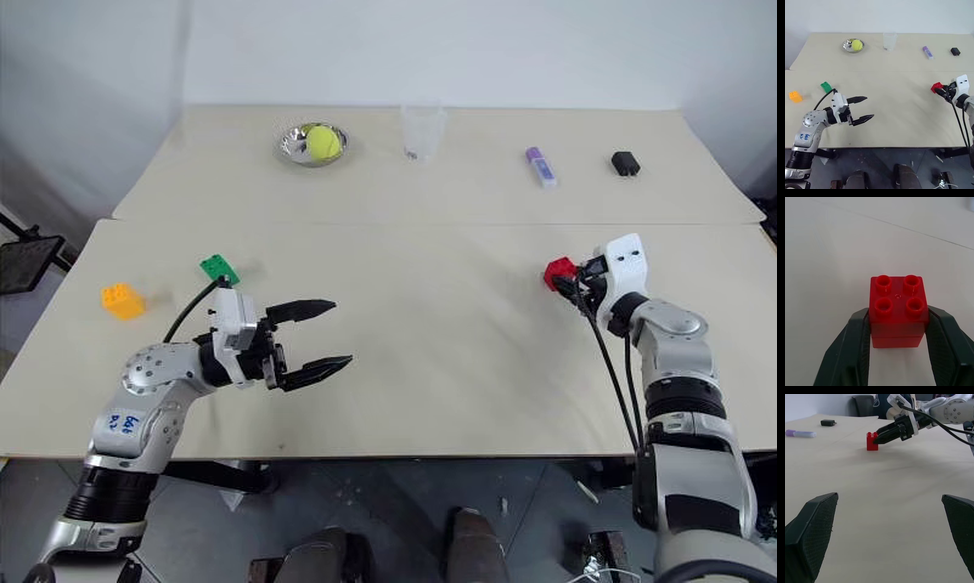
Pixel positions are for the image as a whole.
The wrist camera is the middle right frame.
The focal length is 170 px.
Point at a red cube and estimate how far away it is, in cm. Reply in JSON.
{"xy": [896, 309], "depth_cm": 8.6}
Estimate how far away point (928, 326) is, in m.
0.09
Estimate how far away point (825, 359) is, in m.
0.06
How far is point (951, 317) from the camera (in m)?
0.07
